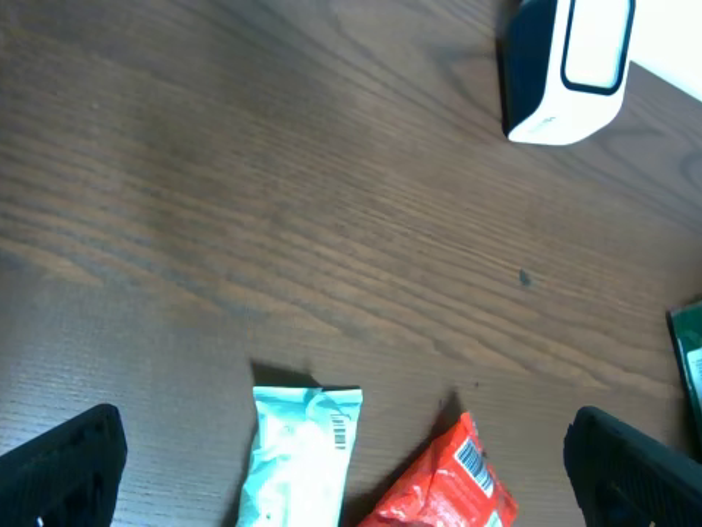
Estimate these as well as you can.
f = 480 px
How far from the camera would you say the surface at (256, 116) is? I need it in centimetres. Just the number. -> 33.8
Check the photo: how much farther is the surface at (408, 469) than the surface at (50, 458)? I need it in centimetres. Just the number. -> 27.8
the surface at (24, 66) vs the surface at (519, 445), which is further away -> surface at (519, 445)
